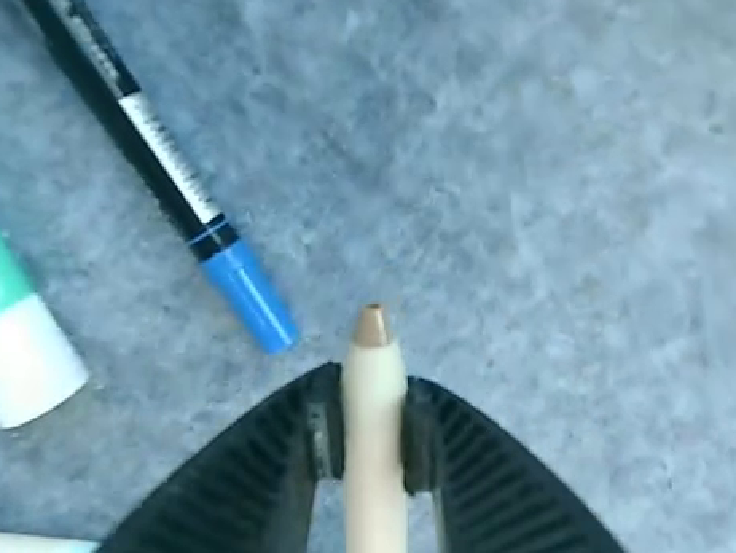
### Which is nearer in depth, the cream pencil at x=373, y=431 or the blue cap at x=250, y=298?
the cream pencil

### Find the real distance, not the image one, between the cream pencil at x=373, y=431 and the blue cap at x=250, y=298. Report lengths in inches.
1.7 in

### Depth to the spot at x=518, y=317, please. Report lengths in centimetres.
15.9 cm

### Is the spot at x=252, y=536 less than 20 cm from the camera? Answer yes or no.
yes

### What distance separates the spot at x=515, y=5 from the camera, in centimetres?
14.2 cm

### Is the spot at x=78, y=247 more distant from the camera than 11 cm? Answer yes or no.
yes

